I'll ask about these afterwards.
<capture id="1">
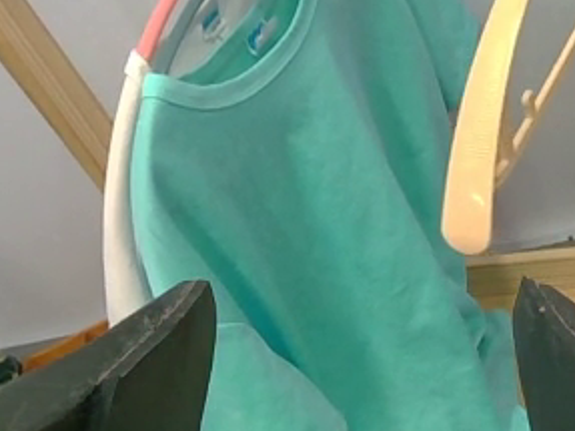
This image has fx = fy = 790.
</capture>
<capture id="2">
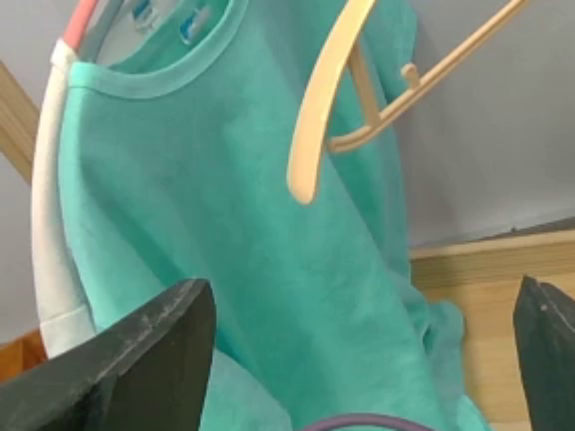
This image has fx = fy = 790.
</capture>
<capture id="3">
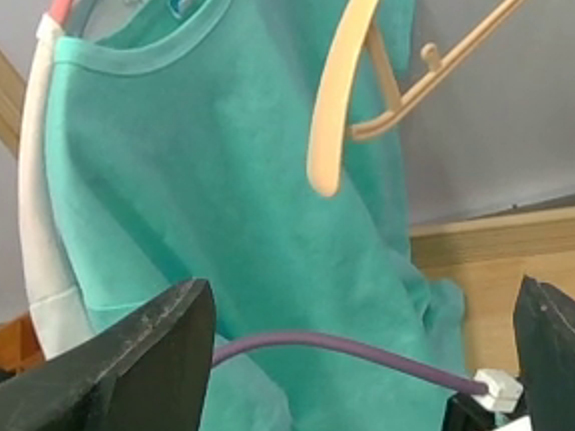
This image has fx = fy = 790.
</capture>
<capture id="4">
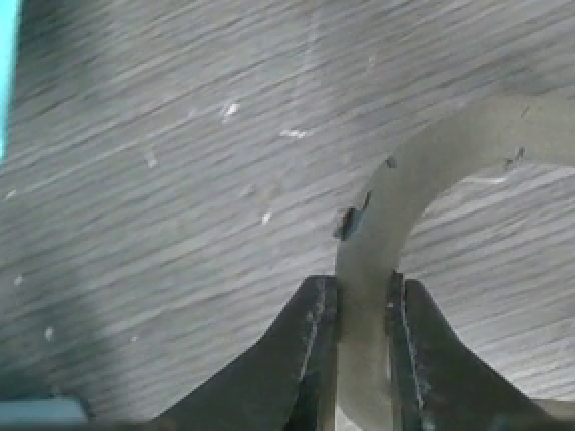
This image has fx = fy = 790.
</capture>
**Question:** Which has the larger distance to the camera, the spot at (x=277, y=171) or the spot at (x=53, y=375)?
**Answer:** the spot at (x=53, y=375)

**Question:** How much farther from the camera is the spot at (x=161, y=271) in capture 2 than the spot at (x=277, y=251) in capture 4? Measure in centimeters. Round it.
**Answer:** 25 centimeters

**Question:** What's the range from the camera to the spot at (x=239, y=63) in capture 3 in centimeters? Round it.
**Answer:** about 51 centimeters

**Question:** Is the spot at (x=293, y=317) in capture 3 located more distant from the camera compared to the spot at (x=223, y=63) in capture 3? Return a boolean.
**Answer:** true

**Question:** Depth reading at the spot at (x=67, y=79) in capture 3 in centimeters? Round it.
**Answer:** about 41 centimeters

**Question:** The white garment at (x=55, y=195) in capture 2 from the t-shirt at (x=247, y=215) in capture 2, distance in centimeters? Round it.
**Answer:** about 14 centimeters

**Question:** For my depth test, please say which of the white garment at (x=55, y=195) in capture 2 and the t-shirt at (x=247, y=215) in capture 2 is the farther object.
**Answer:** the t-shirt

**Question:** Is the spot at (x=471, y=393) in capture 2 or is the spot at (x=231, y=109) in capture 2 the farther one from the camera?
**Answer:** the spot at (x=471, y=393) in capture 2

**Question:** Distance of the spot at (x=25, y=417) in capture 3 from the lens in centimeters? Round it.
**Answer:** about 9 centimeters

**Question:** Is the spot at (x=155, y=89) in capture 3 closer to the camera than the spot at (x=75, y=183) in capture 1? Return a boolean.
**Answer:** true

